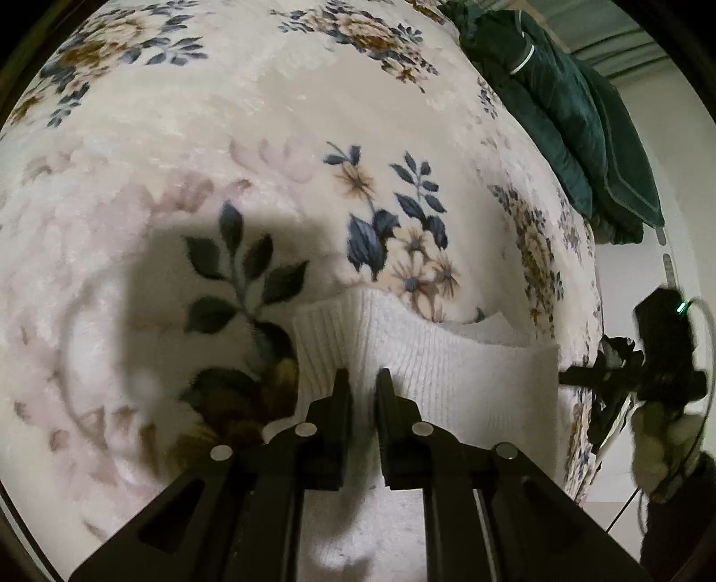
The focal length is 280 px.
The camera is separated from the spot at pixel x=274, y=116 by sixteen centimetres.
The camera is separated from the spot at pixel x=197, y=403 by eleven centimetres.
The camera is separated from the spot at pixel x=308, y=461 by seven centimetres.
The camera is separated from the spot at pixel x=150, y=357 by ten centimetres.
